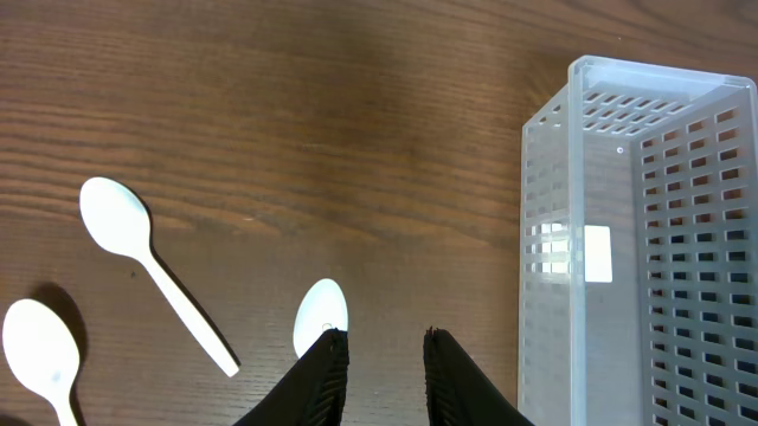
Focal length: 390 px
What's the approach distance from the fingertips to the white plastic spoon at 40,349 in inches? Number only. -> 4.2
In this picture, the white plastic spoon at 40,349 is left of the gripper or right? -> left
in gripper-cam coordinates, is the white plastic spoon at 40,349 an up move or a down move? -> down
